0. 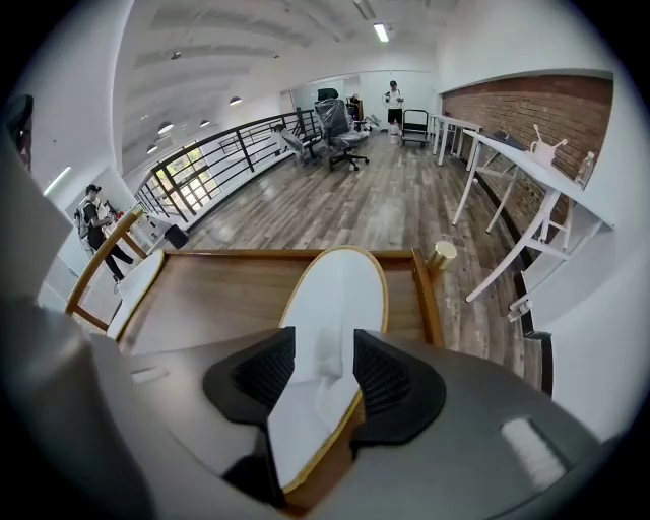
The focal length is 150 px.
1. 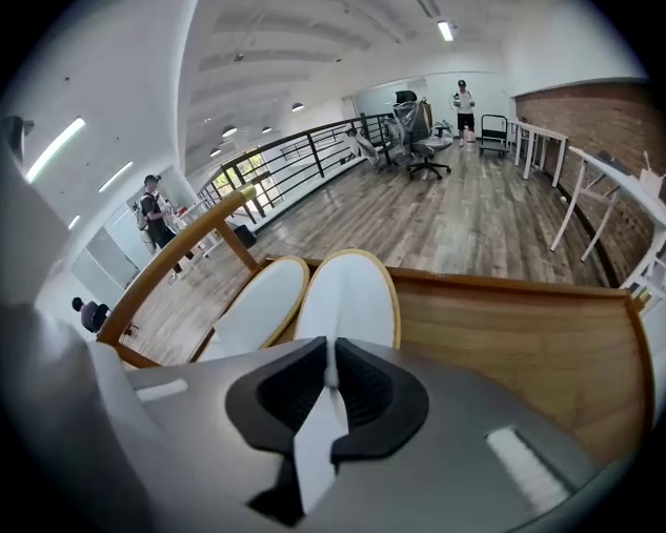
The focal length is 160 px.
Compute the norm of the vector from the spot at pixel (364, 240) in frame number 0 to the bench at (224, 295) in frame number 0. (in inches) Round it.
41
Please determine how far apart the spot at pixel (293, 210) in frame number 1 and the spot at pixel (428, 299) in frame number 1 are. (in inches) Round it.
94
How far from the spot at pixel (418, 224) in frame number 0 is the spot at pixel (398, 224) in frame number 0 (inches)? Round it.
7
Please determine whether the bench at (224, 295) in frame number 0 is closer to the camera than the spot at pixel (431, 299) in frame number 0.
Nope.
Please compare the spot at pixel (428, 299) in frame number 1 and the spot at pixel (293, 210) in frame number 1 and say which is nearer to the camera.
spot at pixel (428, 299) in frame number 1
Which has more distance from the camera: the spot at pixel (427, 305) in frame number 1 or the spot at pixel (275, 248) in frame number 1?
spot at pixel (275, 248) in frame number 1
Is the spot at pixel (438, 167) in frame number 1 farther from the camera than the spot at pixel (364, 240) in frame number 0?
Yep.
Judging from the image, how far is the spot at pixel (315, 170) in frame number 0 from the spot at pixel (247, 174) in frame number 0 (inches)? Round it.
56
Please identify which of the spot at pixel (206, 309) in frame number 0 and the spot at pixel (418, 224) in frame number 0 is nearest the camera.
spot at pixel (206, 309) in frame number 0
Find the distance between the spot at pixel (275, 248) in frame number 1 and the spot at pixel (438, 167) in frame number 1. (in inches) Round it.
106
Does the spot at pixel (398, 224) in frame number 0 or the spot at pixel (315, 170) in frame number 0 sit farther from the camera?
spot at pixel (315, 170) in frame number 0
